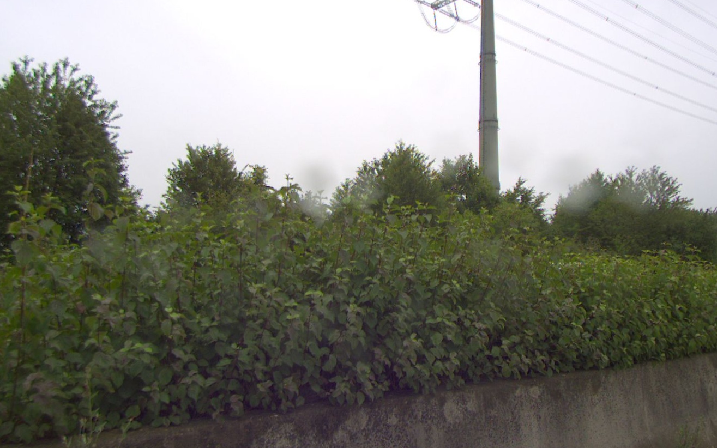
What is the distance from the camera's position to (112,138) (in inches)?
1008

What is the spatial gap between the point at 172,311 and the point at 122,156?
29.2 m

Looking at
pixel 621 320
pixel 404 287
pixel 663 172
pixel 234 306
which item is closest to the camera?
pixel 234 306

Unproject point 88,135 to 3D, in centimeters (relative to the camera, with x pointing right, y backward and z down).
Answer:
(-1248, -2454, -392)

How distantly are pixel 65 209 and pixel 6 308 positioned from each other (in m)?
25.3

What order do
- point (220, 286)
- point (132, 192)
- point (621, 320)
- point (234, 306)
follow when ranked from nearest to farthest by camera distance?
point (234, 306)
point (220, 286)
point (621, 320)
point (132, 192)

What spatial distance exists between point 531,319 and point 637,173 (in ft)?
148

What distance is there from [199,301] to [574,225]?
48267 mm

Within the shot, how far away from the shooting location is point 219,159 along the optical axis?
105 feet

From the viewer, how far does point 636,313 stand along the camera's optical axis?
371 centimetres

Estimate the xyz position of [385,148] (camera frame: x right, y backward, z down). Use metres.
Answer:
(1.97, -40.65, -5.39)

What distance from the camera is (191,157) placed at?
105 ft

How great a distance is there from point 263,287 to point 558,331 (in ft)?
5.67

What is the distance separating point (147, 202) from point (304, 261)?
91.1 ft

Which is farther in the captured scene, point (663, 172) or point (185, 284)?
point (663, 172)

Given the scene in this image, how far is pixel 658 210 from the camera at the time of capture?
41.8 m

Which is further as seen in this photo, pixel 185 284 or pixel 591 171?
pixel 591 171

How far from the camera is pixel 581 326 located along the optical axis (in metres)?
3.54

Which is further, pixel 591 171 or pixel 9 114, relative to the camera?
pixel 591 171

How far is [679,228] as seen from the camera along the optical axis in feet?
146

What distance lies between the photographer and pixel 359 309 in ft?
8.63

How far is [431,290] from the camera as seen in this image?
2.93 metres

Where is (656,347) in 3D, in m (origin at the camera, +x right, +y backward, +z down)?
(2.16, -3.95, 0.87)
